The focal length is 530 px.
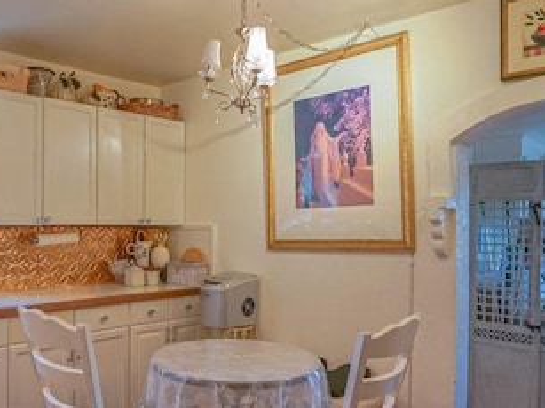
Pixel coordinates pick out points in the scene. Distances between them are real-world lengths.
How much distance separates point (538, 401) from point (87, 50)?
145 inches

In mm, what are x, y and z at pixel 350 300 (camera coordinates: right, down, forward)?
(428, 560, 3116)

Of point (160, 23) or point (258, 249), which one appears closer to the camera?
point (160, 23)

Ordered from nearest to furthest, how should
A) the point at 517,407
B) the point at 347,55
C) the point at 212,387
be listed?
the point at 212,387 < the point at 347,55 < the point at 517,407

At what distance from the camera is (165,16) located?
110 inches

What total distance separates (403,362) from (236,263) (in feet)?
6.21

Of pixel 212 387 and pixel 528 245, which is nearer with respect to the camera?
pixel 212 387

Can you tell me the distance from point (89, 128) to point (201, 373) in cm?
209

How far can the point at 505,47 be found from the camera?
2.66 metres

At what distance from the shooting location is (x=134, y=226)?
3894 mm

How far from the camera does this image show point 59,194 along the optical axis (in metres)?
3.25

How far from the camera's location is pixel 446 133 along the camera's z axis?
110 inches

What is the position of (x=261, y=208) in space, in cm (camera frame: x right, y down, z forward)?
(-9, 3, 354)

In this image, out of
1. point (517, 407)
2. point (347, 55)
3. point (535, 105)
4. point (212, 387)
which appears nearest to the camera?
point (212, 387)

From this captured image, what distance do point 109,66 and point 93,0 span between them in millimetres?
1105

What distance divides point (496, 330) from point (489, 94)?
6.37 ft

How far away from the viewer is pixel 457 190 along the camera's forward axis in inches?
111

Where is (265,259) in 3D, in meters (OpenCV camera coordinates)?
(-0.07, 0.37, 3.52)

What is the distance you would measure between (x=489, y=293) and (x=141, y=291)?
247cm

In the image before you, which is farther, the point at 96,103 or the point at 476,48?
the point at 96,103

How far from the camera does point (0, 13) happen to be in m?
2.64

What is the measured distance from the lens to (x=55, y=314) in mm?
2766

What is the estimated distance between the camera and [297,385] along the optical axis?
199 centimetres
